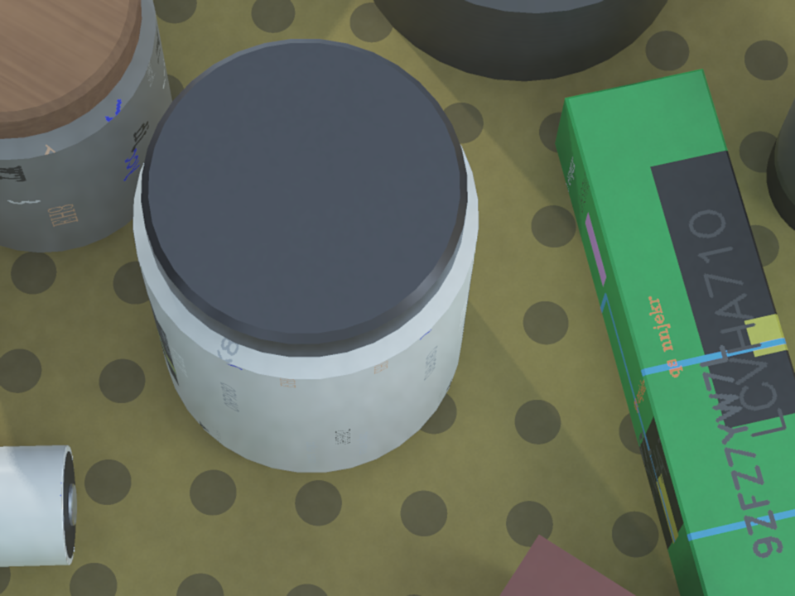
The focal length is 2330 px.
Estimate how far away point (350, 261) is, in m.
0.56
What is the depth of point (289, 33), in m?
0.71
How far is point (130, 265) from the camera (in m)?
0.68
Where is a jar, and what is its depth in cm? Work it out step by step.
Pixel: (307, 252)
Opposite edges: (133, 230), (470, 279)
Apparent span = sqrt((470 - 133)^2 + (279 - 230)^2) = 341 px
Actual span: about 8.5 cm
Distance = focal length * actual span / apparent span = 2330 * 8.5 / 341 = 58.1 cm
